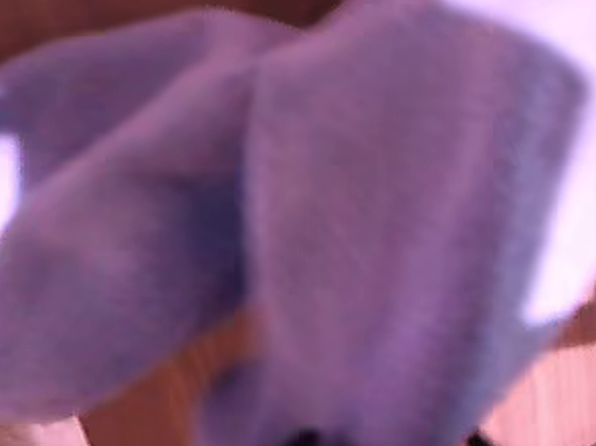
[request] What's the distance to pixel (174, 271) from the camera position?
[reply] 0.145 metres.
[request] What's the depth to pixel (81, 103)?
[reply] 0.160 metres.
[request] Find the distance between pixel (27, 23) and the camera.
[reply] 0.163 metres.
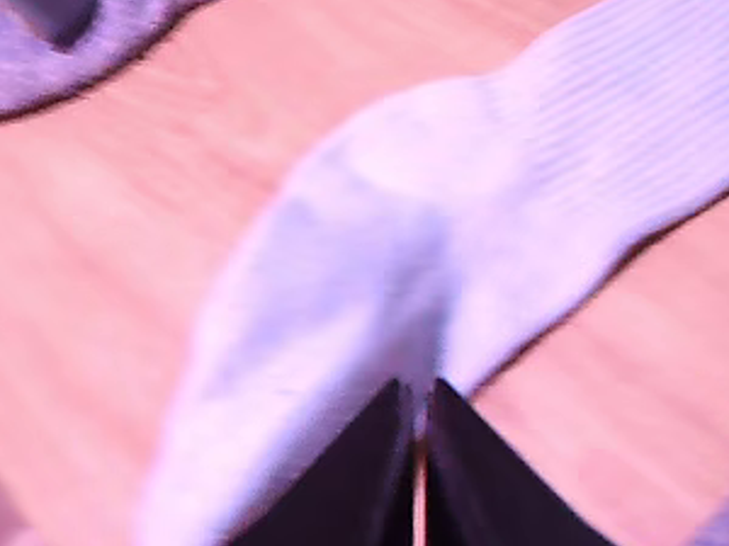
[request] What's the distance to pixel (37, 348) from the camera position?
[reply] 0.301 metres.
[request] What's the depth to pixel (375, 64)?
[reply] 0.310 metres.
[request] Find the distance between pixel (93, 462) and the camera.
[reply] 0.280 metres.
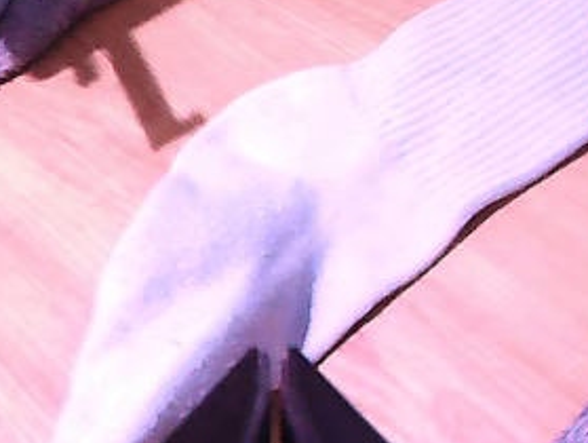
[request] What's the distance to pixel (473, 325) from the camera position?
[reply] 0.248 metres.
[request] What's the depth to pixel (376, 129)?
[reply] 0.276 metres.
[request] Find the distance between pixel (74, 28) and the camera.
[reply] 0.338 metres.
